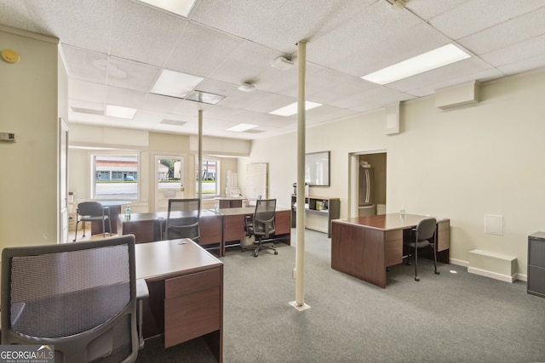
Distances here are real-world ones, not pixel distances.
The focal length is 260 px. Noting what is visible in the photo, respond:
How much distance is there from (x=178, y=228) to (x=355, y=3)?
11.3ft

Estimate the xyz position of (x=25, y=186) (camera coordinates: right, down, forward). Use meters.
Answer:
(-2.36, 0.05, 2.44)

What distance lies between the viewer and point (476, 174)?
12.3 ft

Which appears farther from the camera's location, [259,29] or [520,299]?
[520,299]

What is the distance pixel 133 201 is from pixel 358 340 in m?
7.10

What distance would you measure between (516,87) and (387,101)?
170 centimetres

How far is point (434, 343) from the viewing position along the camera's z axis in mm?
2084

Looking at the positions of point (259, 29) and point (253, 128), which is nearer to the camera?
point (259, 29)

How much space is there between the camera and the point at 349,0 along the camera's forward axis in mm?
2031

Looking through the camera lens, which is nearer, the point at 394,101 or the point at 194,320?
the point at 194,320

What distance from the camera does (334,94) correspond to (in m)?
4.23

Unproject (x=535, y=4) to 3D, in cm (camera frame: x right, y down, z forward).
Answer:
(212, -143, 206)

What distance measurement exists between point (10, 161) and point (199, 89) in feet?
8.01

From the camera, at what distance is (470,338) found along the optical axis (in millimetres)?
2141

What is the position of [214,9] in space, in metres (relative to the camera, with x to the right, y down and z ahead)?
(-0.49, -1.44, 2.14)

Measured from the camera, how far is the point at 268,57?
117 inches

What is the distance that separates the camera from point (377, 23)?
91.3 inches

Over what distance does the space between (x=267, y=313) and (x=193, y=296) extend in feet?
3.56

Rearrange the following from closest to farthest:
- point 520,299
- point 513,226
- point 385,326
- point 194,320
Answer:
point 194,320 < point 385,326 < point 520,299 < point 513,226

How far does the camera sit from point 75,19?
2.25 m

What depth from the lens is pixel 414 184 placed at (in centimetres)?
452

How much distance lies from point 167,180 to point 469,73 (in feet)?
24.7

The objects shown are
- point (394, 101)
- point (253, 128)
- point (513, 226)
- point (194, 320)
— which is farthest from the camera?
point (253, 128)
